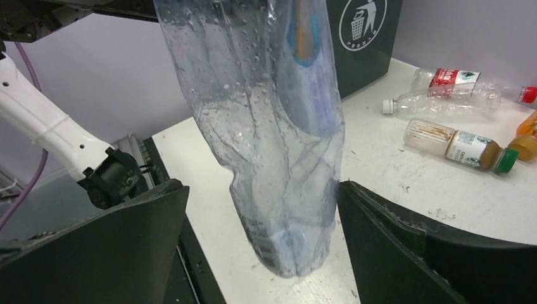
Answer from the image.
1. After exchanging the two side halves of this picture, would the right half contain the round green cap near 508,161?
No
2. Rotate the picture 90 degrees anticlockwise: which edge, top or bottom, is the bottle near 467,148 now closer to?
Top
